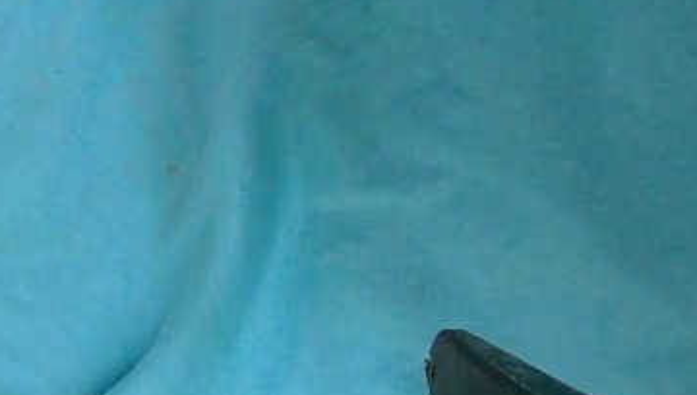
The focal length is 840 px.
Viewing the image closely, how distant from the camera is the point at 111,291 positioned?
0.24m

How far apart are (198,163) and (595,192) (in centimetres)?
10.0

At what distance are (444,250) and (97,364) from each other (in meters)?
0.11

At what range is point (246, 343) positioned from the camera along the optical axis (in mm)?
238

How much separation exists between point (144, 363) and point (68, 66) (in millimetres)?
91

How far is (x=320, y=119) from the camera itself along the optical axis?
0.22m

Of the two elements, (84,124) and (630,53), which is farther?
(84,124)

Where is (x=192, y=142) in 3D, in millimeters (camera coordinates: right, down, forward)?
(-43, -15, 228)

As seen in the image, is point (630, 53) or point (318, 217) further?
point (318, 217)

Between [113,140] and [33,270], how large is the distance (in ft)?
0.17

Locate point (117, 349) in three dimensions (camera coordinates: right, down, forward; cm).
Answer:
(-7.1, 4.7, 24.8)

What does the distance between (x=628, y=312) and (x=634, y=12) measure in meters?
0.07

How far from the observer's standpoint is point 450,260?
220 millimetres

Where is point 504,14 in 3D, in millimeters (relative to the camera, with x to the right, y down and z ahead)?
(34, -42, 204)

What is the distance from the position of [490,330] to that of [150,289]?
0.10 meters

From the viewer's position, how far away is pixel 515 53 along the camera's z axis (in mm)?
205

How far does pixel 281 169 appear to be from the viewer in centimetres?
22.4

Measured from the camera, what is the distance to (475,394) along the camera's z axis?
0.426 ft

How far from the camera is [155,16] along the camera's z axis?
0.22 m

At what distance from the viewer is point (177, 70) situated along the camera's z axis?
0.735 feet
